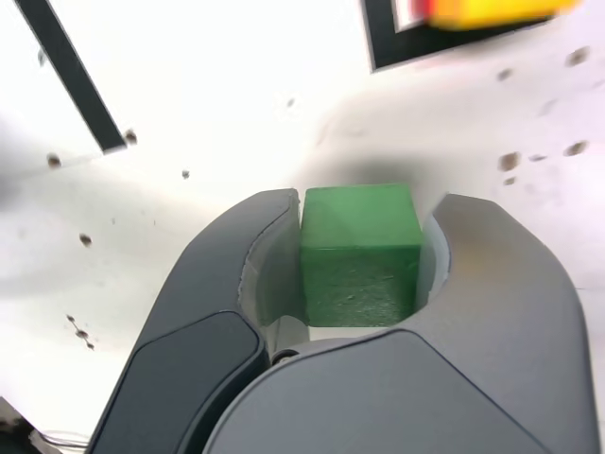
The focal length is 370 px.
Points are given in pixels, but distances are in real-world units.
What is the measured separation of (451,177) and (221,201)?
160 millimetres

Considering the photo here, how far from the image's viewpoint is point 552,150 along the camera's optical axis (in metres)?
0.23

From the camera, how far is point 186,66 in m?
0.22

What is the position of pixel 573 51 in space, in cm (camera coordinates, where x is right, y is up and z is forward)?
(15.2, 9.8, 20.3)

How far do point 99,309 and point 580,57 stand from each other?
0.40m

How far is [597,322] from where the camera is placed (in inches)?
11.73

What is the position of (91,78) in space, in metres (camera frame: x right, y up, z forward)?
(-0.131, 0.094, 0.229)

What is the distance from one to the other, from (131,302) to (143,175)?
0.13 meters

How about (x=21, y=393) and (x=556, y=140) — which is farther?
(x=21, y=393)

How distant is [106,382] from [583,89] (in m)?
0.48

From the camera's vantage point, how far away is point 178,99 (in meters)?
0.23

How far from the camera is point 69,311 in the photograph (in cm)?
34.0

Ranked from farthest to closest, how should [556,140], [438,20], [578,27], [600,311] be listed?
[600,311] > [556,140] > [578,27] > [438,20]

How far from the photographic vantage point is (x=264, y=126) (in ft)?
0.78

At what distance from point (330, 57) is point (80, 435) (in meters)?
0.52

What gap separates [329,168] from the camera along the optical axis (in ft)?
0.82

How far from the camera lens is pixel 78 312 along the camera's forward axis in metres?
0.34

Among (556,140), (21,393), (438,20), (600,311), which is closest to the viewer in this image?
(438,20)

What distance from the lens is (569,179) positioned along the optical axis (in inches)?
9.45

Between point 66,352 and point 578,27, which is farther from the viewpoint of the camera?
point 66,352

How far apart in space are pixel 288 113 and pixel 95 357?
0.32m

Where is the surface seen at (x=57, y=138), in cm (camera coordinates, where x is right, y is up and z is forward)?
(-16.7, 6.1, 25.2)

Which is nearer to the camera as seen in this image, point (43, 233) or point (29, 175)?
point (29, 175)
